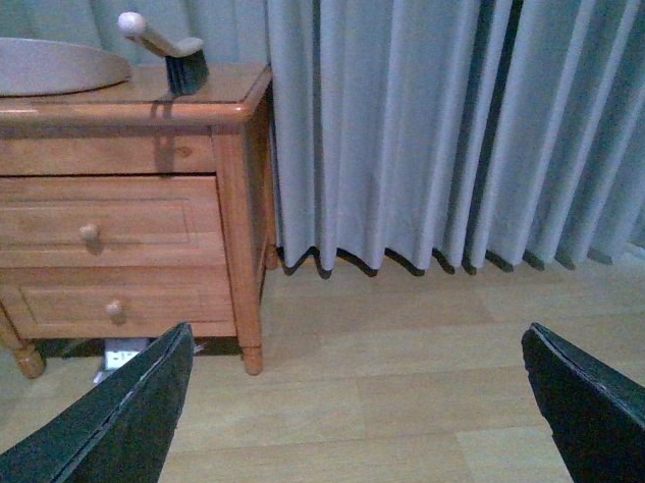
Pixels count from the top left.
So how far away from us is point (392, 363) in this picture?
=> 83.6 cm
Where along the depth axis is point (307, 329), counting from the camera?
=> 92.2 cm
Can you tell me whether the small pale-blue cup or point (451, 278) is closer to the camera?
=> can't see any small pale-blue cup
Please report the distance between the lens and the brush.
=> 54.5 cm
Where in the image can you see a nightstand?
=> (119, 231)
